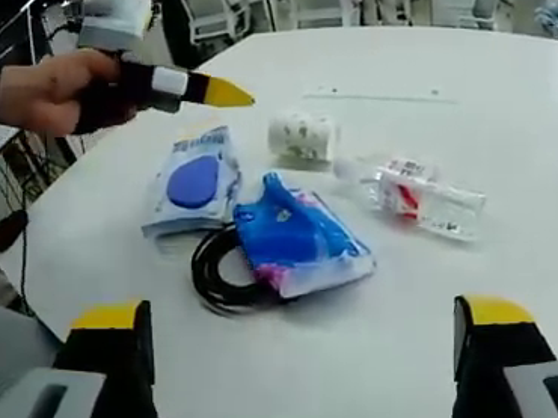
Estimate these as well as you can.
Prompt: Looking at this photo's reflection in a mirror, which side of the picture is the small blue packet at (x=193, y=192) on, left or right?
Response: right

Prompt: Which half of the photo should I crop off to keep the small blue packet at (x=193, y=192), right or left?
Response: right

